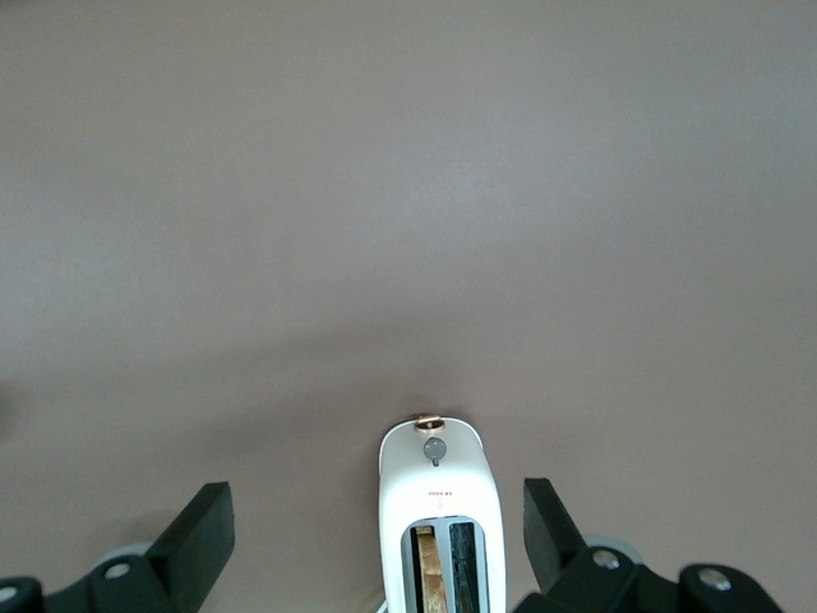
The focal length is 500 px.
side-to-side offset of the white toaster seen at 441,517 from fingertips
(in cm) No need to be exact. Around 5cm right.
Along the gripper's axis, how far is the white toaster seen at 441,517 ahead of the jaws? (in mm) Something like 339mm.
